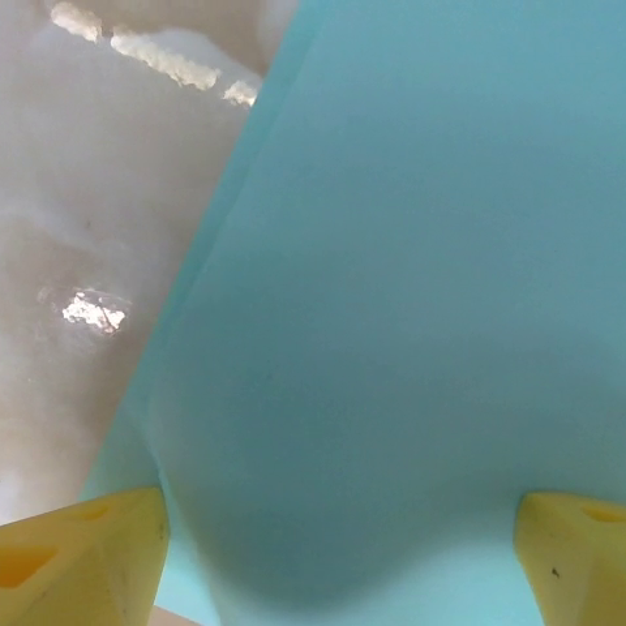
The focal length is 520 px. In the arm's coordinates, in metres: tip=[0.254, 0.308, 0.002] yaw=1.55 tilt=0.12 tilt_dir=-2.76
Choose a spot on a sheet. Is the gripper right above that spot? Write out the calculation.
Sheet: pixel (476, 261)
Where the gripper would land: (349, 512)
Error right in the picture ~ 0.018 m
Error up in the picture ~ 0.047 m
Picture right, in the arm's axes = (cos(yaw), sin(yaw)) = (cos(1.55), sin(1.55)) = (0.021, 1.000)
Picture up, in the arm's axes = (-sin(yaw), cos(yaw)) = (-1.000, 0.021)
Move = error right * picture right + error up * picture up = 0.018 * (0.021, 1.000) + 0.047 * (-1.000, 0.021) = (-0.047, 0.019) m
New position = tip + move = (0.254, 0.308) + (-0.047, 0.019) = (0.207, 0.327) m
Distance to move = sqrt((-0.047)**2 + 0.019**2) = 0.051 m
Lined up (within 0.02 m)? 0.051 >= 0.02, so no
